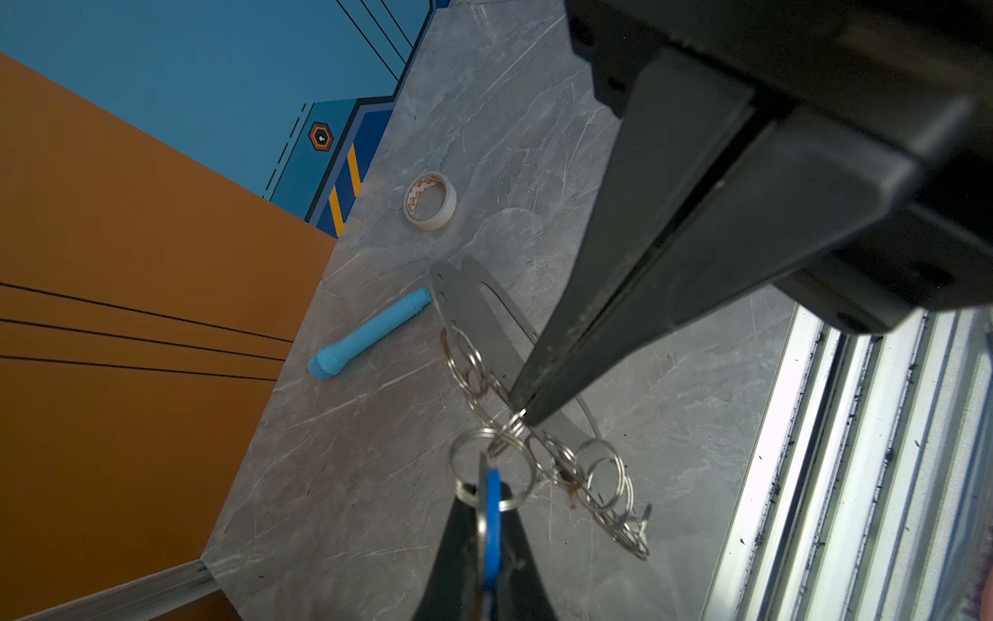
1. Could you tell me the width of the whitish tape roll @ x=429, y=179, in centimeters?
Somewhere near 9 cm.
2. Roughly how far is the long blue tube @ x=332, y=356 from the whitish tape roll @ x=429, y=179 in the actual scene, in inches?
Somewhere around 13 in.
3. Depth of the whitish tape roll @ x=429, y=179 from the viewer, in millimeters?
Somewhere near 607 mm.
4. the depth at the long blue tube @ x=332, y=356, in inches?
Approximately 22 in.
